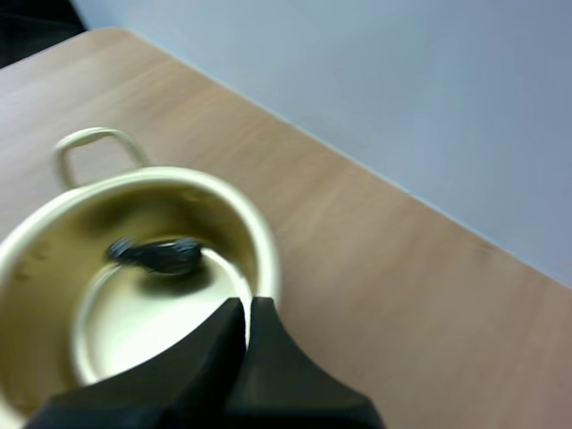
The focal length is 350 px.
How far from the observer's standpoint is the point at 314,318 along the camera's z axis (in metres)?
0.24

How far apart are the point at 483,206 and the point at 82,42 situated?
20.41 inches

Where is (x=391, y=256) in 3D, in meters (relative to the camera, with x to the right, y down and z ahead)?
(0.080, 0.030, 0.270)

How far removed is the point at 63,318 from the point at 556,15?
1.035 ft

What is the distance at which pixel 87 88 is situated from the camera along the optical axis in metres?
0.40

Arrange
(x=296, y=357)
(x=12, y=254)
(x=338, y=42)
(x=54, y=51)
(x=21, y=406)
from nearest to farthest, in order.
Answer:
(x=296, y=357) < (x=21, y=406) < (x=12, y=254) < (x=338, y=42) < (x=54, y=51)

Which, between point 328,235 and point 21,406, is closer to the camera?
point 21,406

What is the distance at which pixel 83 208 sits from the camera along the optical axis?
0.716 feet

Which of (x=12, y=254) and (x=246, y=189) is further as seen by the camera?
(x=246, y=189)

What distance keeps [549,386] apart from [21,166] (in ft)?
1.53

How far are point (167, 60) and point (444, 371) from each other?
17.31 inches

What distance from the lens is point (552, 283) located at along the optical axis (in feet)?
0.83

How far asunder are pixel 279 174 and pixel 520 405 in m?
0.24

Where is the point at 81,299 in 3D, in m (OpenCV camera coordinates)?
(-0.139, 0.055, 0.231)

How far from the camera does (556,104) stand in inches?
7.18

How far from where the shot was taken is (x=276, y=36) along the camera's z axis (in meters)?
0.29

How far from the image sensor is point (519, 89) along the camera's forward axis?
0.19 m

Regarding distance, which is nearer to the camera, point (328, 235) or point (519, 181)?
point (519, 181)

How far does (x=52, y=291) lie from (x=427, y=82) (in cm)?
27.3

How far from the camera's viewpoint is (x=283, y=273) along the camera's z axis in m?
0.27

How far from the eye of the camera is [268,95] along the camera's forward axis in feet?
1.16

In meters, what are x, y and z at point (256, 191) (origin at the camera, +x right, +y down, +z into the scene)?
(-0.029, -0.023, 0.309)

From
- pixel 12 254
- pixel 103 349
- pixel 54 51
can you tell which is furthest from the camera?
pixel 54 51
